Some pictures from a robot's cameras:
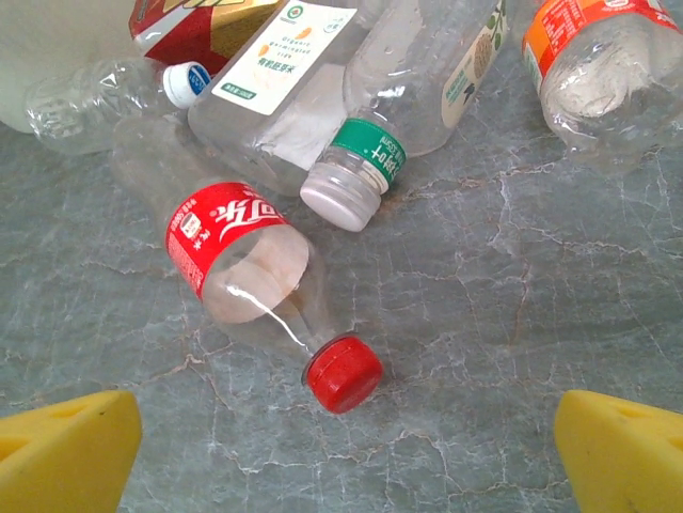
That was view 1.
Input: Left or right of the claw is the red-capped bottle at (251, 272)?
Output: It's left for the red-capped bottle at (251, 272).
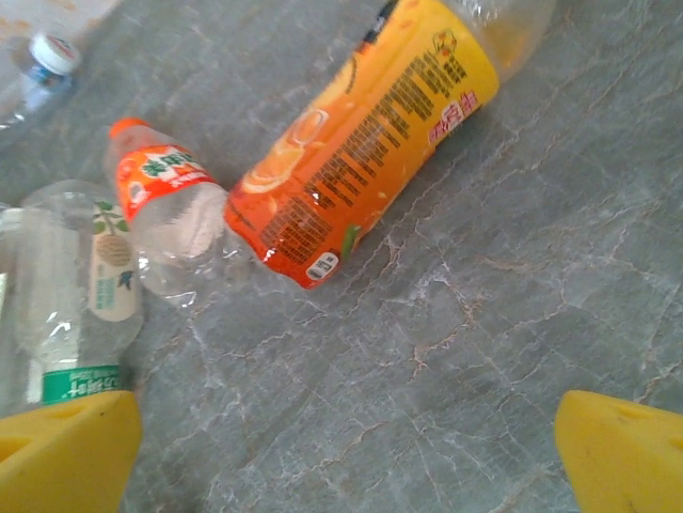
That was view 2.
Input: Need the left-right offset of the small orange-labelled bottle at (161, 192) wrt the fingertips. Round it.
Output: Roughly 10 cm left.
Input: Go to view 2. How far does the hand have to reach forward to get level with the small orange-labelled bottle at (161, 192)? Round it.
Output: The small orange-labelled bottle at (161, 192): 14 cm.
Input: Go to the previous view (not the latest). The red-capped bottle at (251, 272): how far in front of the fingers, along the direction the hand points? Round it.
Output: Roughly 10 cm ahead of the tips.
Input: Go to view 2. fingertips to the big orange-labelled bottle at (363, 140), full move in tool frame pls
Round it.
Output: 1 cm right, 4 cm up and 10 cm forward in the gripper frame.
